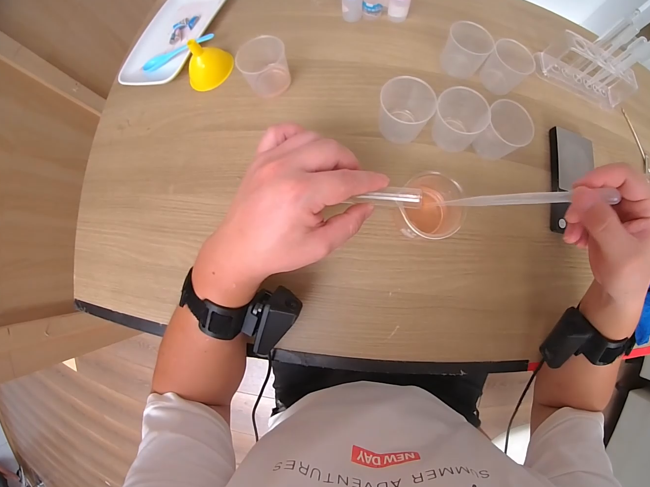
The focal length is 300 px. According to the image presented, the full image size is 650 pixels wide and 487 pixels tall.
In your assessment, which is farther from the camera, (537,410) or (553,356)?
(537,410)

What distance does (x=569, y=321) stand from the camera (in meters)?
0.179

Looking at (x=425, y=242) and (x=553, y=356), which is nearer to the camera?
(x=553, y=356)

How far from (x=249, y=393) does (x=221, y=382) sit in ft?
3.027

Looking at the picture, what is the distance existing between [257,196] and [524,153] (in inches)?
12.09

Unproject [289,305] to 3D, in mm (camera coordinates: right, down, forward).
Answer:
(-30, 51, 246)

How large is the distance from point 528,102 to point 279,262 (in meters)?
0.370

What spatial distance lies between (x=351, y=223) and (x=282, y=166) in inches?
2.70

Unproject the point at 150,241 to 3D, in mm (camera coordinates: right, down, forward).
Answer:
(-220, -4, 331)

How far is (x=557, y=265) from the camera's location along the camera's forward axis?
27.7cm

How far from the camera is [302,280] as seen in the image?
312 millimetres

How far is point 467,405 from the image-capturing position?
406 millimetres

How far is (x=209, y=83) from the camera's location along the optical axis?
0.332 m

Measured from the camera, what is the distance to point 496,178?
0.296 m

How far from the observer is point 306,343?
30.8cm

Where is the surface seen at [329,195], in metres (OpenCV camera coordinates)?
(0.003, -0.032, 0.196)

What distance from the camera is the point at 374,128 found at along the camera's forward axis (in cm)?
31.2

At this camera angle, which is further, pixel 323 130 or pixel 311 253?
pixel 323 130

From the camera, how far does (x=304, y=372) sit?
1.517ft

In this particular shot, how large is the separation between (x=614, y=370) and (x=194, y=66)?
603mm

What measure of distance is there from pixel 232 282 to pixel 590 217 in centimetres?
25.4
